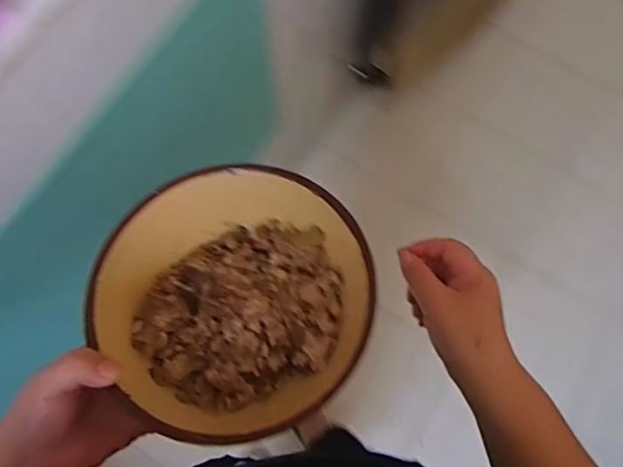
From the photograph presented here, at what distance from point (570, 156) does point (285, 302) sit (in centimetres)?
138.8

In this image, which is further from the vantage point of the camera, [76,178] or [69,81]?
[76,178]

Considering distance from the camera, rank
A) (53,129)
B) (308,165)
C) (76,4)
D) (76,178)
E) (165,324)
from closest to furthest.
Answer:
1. (165,324)
2. (76,4)
3. (53,129)
4. (76,178)
5. (308,165)

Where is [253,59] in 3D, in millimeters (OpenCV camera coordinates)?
(-89, -268, 828)

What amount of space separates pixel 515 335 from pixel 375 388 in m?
0.503

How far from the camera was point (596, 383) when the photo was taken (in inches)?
57.60

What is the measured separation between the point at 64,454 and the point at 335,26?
94.3cm

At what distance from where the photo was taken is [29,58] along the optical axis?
0.442 meters

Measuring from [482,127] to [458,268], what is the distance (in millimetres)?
1264

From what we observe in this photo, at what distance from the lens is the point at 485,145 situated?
61.90 inches

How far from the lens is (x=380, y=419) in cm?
132.1

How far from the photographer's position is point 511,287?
1594mm

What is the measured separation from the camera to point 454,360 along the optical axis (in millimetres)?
384

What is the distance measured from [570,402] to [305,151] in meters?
1.002

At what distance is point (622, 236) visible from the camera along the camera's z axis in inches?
57.96

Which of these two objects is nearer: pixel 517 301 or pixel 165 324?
pixel 165 324

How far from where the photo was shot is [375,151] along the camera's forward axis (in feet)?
5.153

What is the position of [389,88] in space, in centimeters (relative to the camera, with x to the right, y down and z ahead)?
(21.6, -40.0, 148.0)

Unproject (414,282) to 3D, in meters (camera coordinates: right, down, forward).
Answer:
(0.078, 0.037, 0.408)

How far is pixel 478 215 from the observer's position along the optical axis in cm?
162.2

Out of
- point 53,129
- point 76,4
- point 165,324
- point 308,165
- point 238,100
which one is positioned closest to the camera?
point 165,324

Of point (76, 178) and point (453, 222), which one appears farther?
point (453, 222)

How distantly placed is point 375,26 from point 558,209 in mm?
783
